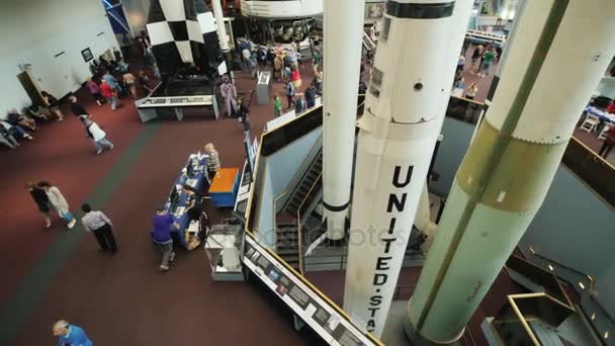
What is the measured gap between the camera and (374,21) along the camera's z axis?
23.8 metres

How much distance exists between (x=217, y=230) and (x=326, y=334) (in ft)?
10.5

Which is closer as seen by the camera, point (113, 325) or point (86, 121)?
point (113, 325)

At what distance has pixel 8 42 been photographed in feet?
40.8

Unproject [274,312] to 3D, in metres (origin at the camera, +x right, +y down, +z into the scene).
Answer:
(-0.65, 2.75, 6.08)

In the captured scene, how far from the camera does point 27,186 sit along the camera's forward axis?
7.45 m

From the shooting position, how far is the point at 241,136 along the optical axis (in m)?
11.9

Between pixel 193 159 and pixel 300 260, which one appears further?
pixel 193 159

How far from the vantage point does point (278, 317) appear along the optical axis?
19.6 feet

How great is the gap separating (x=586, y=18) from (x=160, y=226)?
7219 millimetres

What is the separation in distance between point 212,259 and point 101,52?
18073mm

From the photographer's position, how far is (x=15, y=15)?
41.6ft

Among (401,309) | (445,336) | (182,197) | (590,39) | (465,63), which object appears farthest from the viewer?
(465,63)

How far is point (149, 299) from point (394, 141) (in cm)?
631

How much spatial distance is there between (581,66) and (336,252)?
6.23 meters

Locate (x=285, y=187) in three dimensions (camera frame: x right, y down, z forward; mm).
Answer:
(-685, 462, 9688)

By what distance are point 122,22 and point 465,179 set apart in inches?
1015

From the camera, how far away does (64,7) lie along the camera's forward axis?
1561cm

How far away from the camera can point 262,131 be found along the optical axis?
40.3 feet

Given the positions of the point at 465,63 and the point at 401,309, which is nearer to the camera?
the point at 401,309

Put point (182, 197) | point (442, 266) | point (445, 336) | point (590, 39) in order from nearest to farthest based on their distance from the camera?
point (590, 39) < point (442, 266) < point (445, 336) < point (182, 197)

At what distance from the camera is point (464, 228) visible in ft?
12.7

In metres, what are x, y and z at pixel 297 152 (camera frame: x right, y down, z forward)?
(-0.29, -0.63, 9.38)
